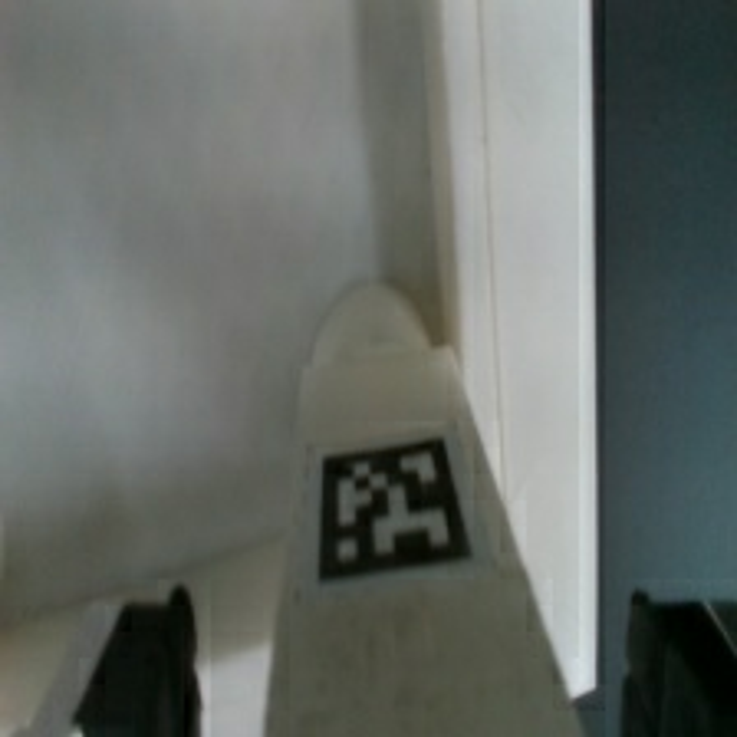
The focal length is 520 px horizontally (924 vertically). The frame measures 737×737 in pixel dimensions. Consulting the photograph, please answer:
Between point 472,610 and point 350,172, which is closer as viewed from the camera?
point 472,610

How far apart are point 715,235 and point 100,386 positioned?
161 mm

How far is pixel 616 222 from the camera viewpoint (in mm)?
135

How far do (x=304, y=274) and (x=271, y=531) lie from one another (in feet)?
0.137

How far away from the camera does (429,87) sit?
0.394 feet

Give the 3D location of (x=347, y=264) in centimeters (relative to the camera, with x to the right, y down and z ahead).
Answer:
(-0.7, -1.4, 13.0)

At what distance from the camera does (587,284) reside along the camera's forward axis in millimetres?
107

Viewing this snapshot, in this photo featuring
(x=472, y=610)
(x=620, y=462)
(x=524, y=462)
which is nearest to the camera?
(x=472, y=610)

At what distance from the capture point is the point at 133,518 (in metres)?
0.139

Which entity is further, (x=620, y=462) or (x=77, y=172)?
(x=620, y=462)

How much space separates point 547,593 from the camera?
12.1 centimetres

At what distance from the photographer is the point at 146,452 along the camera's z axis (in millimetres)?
136

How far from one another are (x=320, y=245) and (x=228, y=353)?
1.12 inches

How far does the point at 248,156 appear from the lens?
0.124 m

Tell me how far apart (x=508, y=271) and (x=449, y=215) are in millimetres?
14

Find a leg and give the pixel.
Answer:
(403, 495)

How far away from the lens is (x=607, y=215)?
0.442 ft

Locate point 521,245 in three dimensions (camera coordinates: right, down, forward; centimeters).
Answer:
(3.0, -1.3, 10.5)
